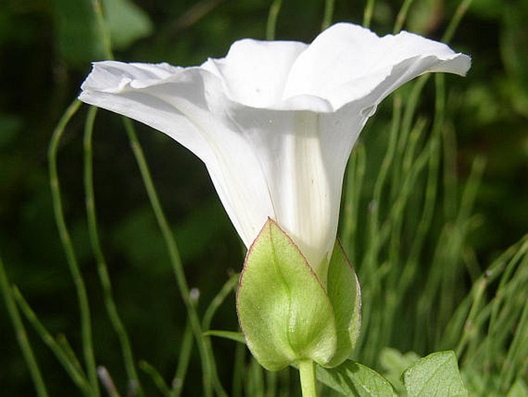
Next, the distance between the flower tube at (274, 119) and the green leaf at (283, 303). No need to be exact.

3 centimeters

What's the z-distance of the green leaf at (283, 303) from the camera? No need to be exact.

18 centimeters

